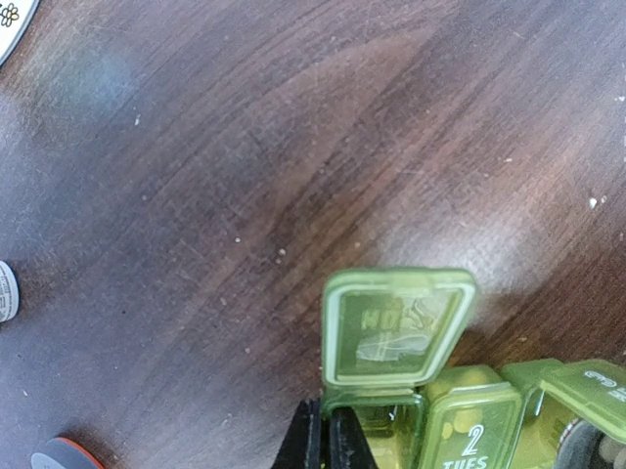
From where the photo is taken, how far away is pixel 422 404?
8.0 cm

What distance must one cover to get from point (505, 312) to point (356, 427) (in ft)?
0.20

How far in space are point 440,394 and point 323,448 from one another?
0.112ft

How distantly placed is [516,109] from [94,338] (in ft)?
0.59

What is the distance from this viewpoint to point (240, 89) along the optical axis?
9.6 cm

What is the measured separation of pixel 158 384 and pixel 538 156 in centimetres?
15.9

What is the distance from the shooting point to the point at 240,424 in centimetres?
10.7

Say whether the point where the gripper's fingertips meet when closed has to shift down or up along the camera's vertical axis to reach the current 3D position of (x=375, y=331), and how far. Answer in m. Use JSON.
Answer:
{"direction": "up", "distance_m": 0.035}

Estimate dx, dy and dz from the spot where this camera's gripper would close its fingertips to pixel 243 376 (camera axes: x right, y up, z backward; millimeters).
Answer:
(-28, 7, -12)

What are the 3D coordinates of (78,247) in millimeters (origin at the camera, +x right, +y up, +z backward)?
(-96, -1, -106)

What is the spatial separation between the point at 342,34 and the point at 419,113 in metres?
0.04

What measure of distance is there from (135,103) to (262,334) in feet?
0.31

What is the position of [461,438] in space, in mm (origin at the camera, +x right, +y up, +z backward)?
(39, -54, -75)

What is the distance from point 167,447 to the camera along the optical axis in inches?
4.39

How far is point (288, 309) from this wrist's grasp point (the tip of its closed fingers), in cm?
3.6

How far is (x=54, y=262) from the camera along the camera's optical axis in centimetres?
10.8

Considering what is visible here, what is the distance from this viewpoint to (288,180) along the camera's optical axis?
0.10 meters

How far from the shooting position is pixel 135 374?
109mm

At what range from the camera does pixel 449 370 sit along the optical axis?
93 millimetres

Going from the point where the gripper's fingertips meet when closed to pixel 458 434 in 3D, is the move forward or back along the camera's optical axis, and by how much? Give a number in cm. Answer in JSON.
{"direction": "back", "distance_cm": 1.8}

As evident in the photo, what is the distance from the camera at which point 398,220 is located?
9.7cm

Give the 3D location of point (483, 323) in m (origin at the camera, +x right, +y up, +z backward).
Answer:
(0.053, -0.026, -0.097)
